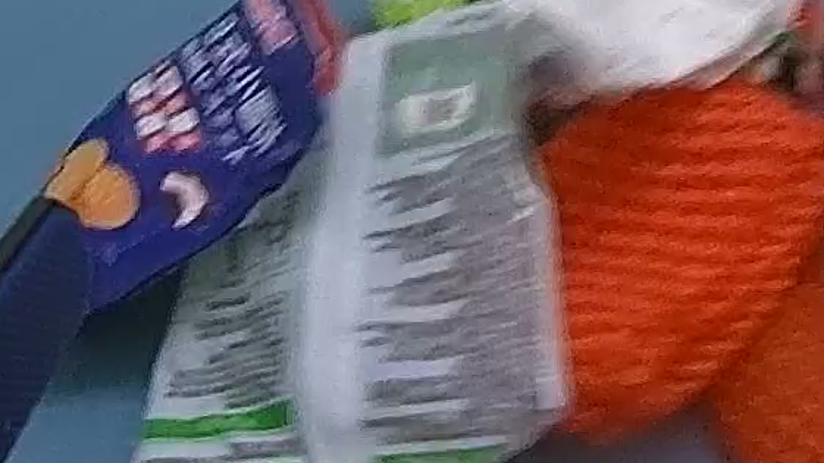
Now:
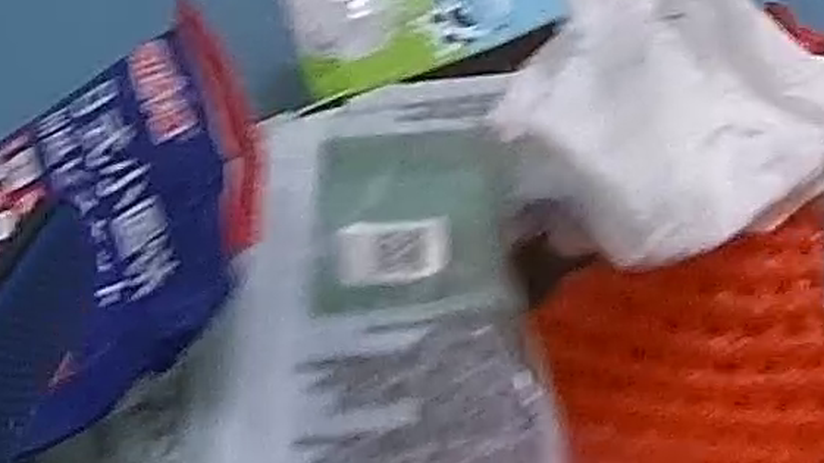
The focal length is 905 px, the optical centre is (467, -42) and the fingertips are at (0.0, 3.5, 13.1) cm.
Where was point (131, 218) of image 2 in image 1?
[251, 104]
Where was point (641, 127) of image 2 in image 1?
[607, 9]
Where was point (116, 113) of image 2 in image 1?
[237, 36]
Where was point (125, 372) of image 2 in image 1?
[247, 200]
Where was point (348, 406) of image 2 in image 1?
[405, 208]
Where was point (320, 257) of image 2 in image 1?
[387, 119]
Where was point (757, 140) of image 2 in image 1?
[698, 19]
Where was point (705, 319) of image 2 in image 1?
[662, 153]
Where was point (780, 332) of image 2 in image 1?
[718, 162]
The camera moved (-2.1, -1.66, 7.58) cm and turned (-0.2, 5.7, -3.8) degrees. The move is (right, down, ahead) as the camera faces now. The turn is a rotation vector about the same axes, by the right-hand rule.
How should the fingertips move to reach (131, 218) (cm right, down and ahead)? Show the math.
In image 1: (251, 104)
Lens distortion: too large to triangulate
Depth ≈ 16.9 cm
Right of the camera ≈ -6.8 cm
Down from the camera ≈ 5.3 cm
From the fingertips = (right, down, depth) - fingertips = (-6.8, 5.3, 16.9) - (0.0, 3.5, 13.1) = (-6.8, 1.8, 3.8) cm
Between the fingers? no
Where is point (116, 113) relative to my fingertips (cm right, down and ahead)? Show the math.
In image 1: (237, 36)
Lens distortion: too large to triangulate
Depth ≈ 18.8 cm
Right of the camera ≈ -7.8 cm
Down from the camera ≈ 3.4 cm
From the fingertips = (right, down, depth) - fingertips = (-7.8, 3.4, 18.8) - (0.0, 3.5, 13.1) = (-7.8, -0.1, 5.7) cm
Between the fingers? no
